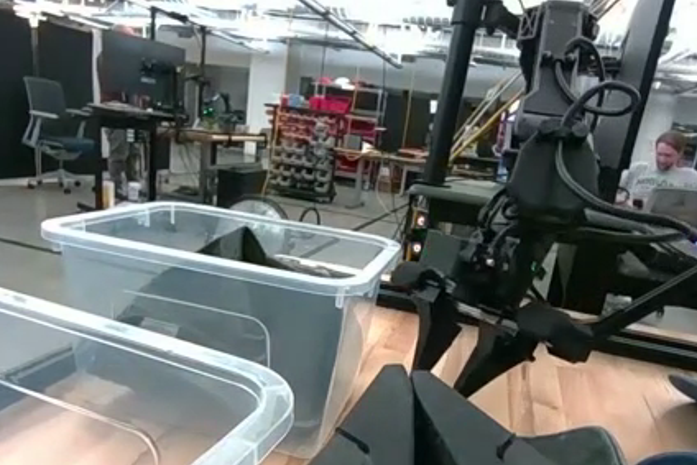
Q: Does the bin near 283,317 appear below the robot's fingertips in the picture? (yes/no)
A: no
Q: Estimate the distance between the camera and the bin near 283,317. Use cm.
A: 40.0 cm
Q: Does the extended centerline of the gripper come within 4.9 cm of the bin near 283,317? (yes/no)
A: no
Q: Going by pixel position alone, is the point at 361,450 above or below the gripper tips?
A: below
